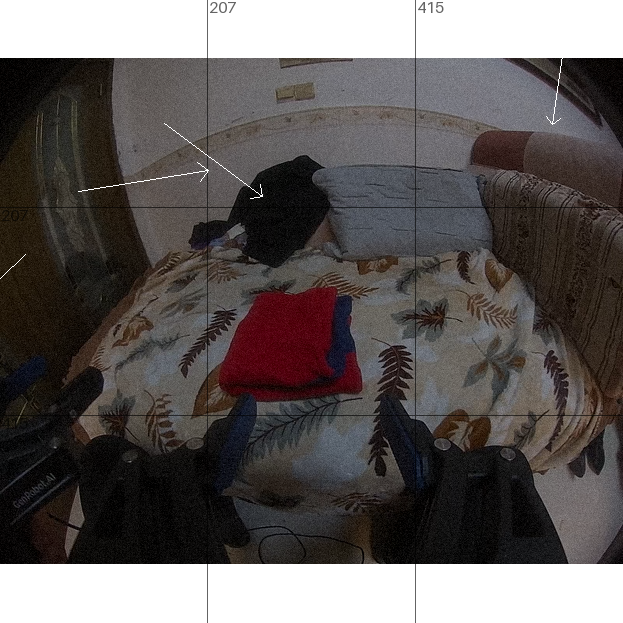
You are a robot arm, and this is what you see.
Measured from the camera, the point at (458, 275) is 0.567m away.
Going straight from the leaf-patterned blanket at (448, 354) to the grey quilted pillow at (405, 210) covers 0.486m.
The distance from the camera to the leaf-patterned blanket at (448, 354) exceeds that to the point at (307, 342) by 0.062m.
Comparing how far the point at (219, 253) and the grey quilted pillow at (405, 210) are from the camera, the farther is the point at (219, 253).
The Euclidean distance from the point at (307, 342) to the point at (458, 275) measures 0.512m.
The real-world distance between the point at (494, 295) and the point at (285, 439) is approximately 0.581m.
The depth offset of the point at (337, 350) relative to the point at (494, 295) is -0.166m.
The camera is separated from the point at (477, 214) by 0.599m.
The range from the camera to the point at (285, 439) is 0.300m.
